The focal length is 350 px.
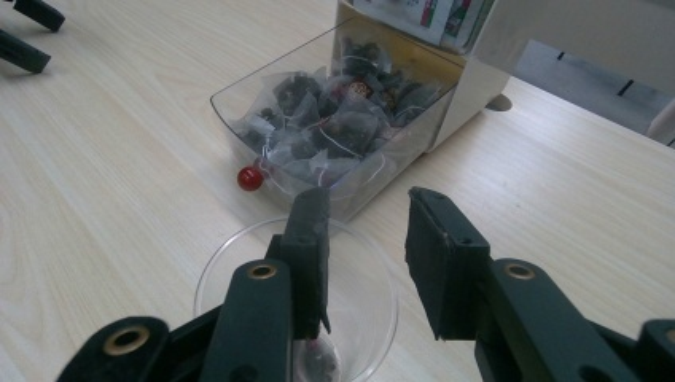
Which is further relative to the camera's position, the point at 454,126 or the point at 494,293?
the point at 454,126

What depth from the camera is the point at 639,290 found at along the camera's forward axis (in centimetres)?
25.2

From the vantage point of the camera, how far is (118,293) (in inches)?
8.19

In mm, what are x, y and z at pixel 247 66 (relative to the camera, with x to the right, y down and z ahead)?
(-104, -145, 401)

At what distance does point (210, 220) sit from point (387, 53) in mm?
192

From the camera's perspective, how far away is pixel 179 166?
28.3cm

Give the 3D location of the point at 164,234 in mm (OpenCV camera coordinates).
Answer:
(-119, 30, 238)

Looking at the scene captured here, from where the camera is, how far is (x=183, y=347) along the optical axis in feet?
0.200

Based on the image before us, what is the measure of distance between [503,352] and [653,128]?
2.097 m

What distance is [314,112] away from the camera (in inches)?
10.82

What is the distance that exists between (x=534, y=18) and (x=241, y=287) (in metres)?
0.352

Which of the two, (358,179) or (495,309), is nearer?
(495,309)

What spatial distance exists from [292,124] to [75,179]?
170 millimetres

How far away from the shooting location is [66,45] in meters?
0.390

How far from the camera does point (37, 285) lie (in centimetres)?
20.6

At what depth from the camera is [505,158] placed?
337mm

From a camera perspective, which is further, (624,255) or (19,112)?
(19,112)
